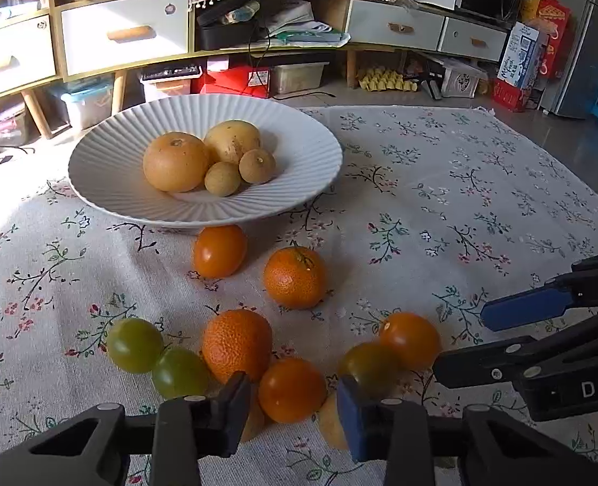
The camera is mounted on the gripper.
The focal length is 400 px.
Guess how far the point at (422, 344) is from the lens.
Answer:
The depth is 0.196 metres.
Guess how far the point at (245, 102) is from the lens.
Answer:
The depth is 0.364 metres.
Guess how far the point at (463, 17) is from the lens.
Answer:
The depth is 1.386 metres.
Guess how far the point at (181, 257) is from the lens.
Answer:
The depth is 0.248 metres.
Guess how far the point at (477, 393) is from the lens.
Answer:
The depth is 0.196 metres.
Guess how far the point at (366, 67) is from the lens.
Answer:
The depth is 1.485 metres.
